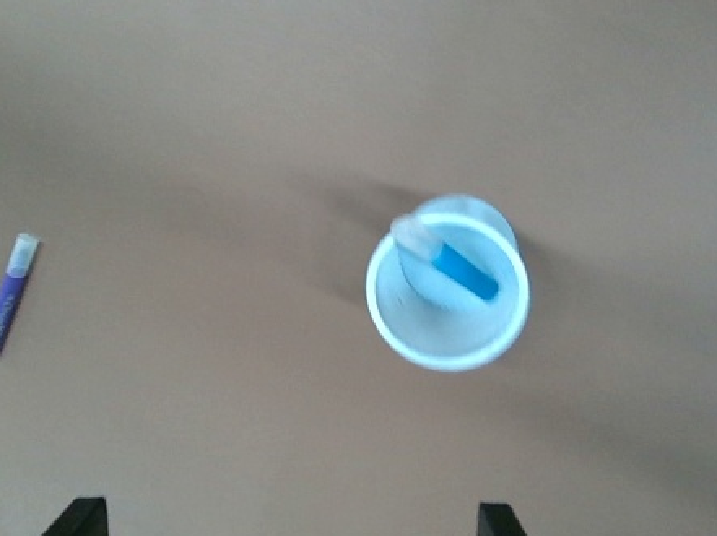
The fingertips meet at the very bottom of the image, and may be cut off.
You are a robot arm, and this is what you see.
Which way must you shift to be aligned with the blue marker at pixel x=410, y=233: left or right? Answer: right
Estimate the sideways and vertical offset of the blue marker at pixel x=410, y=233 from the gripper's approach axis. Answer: 5.0 cm right, 6.9 cm up
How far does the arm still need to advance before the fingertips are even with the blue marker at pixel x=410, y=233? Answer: 18.3 cm
